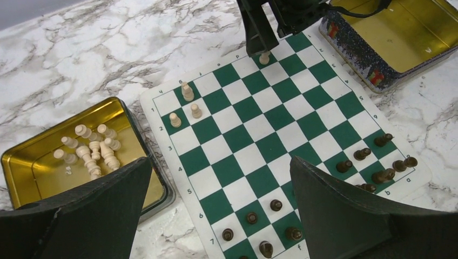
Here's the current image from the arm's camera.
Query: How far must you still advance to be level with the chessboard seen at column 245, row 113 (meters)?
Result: 0.183 meters
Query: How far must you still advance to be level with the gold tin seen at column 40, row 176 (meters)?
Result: 0.093 meters
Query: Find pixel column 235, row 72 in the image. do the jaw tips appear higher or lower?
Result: lower
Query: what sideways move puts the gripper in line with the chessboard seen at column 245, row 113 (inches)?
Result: right 1.2 inches
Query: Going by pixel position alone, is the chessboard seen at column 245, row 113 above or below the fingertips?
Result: above
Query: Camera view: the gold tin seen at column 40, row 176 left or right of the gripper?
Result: left
